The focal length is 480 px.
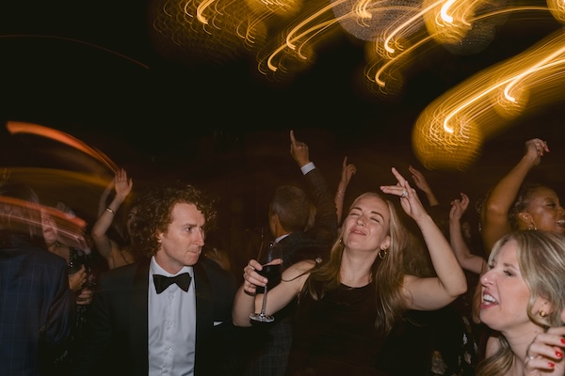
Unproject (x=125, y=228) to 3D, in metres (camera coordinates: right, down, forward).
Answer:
(-1.47, 0.38, 4.51)

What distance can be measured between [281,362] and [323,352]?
68 centimetres

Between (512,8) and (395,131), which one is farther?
(395,131)

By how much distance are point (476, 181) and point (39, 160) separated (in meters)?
8.69

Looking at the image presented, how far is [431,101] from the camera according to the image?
7344 millimetres

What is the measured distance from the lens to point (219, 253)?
13.7 ft

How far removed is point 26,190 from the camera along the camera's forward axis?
2742 mm

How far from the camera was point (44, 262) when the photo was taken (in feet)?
8.43

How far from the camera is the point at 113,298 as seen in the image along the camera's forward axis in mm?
2518

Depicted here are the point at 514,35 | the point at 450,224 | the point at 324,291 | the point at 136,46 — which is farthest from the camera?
the point at 136,46

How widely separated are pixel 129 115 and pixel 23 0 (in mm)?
4751

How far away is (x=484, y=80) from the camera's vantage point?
6316mm

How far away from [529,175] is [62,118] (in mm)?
9574

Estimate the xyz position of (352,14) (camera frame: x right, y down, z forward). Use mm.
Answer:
(839, -2078, 5746)

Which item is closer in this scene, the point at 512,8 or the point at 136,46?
the point at 512,8

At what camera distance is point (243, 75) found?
786cm

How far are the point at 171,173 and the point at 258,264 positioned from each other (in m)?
7.99

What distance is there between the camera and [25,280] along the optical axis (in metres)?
2.52

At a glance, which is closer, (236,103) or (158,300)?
(158,300)

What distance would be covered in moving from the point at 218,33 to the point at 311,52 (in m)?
1.59

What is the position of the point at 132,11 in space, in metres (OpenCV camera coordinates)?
(-1.90, -2.23, 6.07)

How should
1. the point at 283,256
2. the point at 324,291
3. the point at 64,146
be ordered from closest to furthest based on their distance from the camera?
the point at 324,291 → the point at 283,256 → the point at 64,146

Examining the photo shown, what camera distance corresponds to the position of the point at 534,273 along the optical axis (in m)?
1.85
